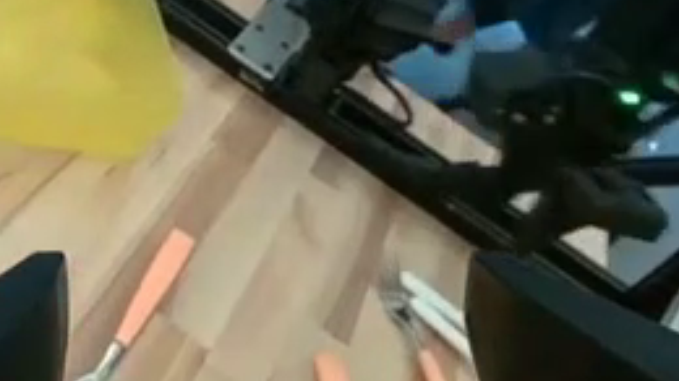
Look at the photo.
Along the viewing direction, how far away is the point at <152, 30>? 654 mm
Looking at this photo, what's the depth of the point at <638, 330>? 89 mm
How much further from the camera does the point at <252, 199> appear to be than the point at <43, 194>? 123 mm
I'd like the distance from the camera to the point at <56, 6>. 702 mm
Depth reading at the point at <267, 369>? 574 mm
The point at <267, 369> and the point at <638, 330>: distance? 503 mm
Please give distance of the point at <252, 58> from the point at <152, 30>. 148 mm
